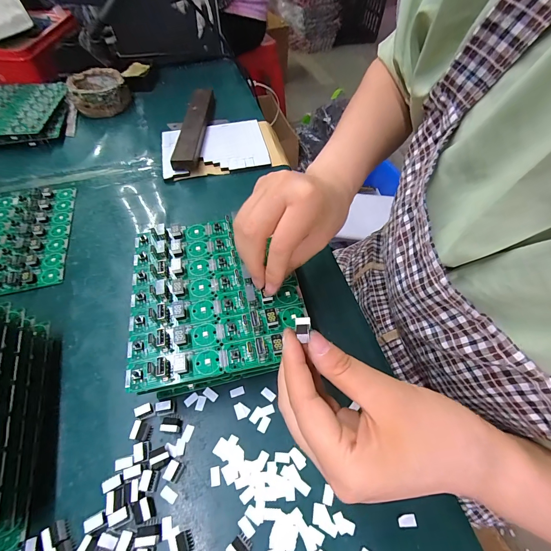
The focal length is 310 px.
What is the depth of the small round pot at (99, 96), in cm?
50.2
